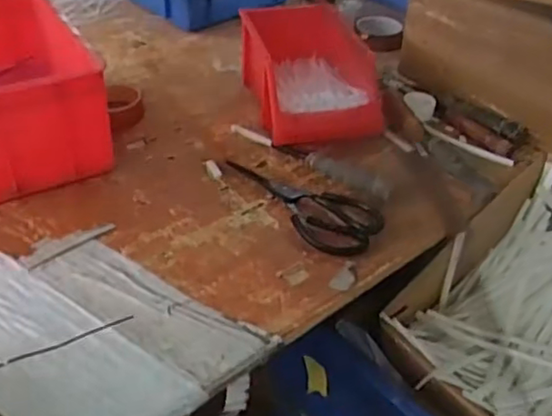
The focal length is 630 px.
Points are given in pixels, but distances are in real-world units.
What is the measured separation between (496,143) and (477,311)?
237 mm

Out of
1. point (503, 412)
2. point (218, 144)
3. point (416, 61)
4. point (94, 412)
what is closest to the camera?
point (94, 412)

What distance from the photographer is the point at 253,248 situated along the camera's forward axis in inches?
28.20

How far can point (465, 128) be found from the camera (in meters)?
0.91

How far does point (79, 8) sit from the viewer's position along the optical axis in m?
1.25

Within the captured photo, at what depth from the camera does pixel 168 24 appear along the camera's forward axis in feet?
4.10

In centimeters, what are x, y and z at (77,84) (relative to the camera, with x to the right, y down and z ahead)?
(-22.8, -14.2, 72.4)

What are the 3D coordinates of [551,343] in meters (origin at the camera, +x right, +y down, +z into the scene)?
(0.338, 0.166, 0.769)

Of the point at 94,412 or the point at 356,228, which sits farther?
the point at 356,228

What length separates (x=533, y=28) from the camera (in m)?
0.84

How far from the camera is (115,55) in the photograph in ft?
3.60

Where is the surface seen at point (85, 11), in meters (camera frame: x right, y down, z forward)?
(-0.376, -0.389, 1.246)

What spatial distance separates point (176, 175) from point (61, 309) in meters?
0.26

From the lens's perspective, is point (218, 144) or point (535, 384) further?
point (218, 144)

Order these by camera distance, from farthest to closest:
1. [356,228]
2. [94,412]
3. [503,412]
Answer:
[356,228] > [503,412] > [94,412]

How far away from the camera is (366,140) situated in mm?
913

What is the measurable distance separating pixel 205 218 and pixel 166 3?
1.855 ft

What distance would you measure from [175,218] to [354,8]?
0.77 metres

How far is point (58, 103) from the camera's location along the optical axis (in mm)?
730

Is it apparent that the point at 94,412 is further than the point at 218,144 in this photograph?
No

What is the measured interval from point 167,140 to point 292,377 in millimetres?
373

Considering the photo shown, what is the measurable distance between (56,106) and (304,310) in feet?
1.22

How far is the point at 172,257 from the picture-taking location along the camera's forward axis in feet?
2.29
